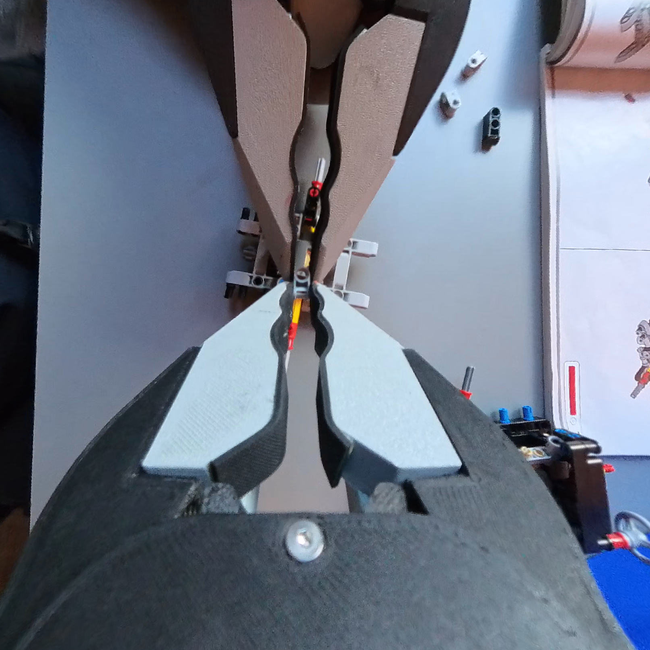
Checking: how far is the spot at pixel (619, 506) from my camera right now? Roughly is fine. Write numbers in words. twenty-three centimetres
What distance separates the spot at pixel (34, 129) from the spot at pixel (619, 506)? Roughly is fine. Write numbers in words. fifty-eight centimetres
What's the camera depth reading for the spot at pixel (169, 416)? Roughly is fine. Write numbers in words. seven centimetres
